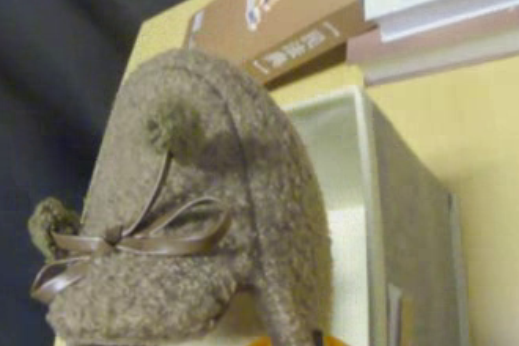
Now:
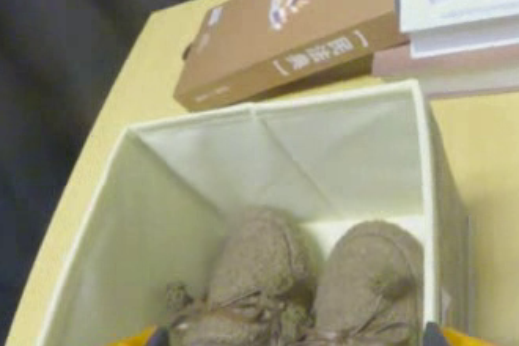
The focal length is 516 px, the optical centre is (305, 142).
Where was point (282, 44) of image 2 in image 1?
[259, 44]
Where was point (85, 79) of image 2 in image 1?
[90, 98]
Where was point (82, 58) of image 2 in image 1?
[84, 78]
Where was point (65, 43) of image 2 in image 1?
[65, 65]
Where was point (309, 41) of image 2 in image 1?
[283, 38]
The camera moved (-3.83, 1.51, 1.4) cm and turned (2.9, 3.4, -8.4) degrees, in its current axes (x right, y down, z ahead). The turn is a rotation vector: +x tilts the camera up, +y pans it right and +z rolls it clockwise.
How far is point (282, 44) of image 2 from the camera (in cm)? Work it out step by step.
Match in image 1: (259, 44)
Lens distortion: too large to triangulate
Depth ≈ 50.4 cm
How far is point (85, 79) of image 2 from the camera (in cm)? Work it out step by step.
Match in image 1: (90, 98)
Lens distortion: too large to triangulate
Depth ≈ 85.8 cm
